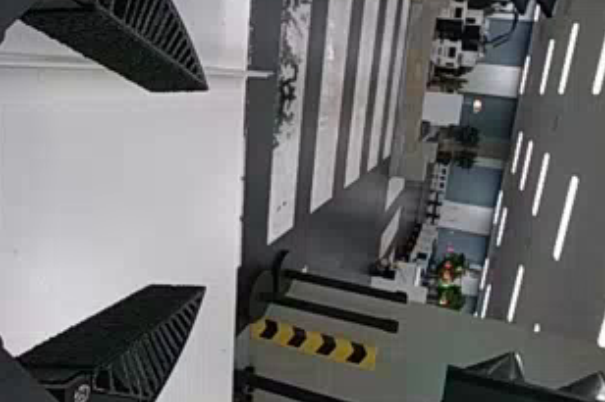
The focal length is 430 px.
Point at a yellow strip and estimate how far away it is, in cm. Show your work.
Pixel: (356, 353)
Opposite edges: (252, 327), (375, 359)
Size in the image = √((375 − 252)² + (359 − 327)²) = 127 px
Physical size ≈ 78.5 cm
Distance from the camera = focal length × physical size ÷ size in the image = 430 × 78.5 ÷ 127 = 265.8 cm
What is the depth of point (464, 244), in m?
14.11
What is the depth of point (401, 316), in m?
2.96
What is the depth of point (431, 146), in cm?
847.8
